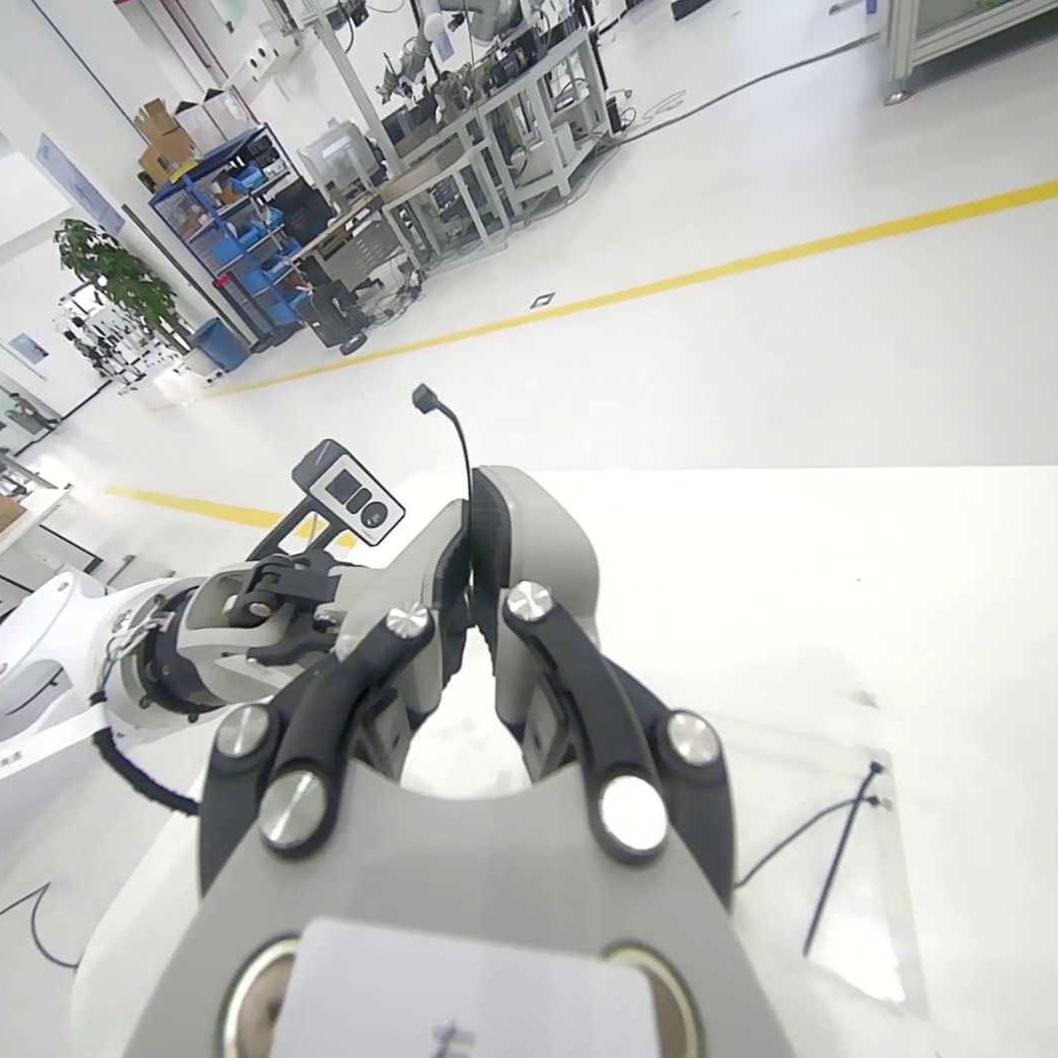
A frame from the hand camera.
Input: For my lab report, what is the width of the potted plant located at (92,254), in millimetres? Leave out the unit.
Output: 550
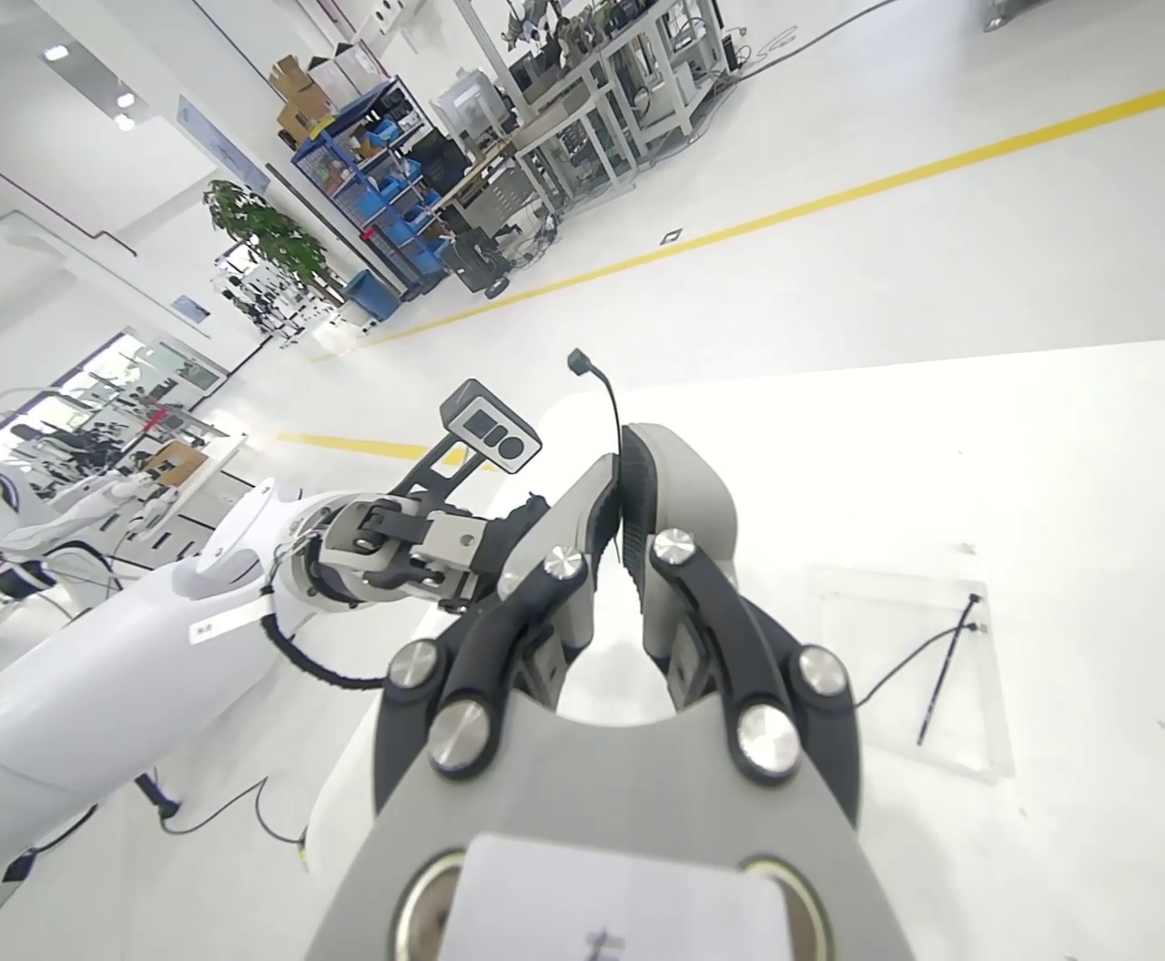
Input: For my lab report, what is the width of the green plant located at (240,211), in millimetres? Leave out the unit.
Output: 523
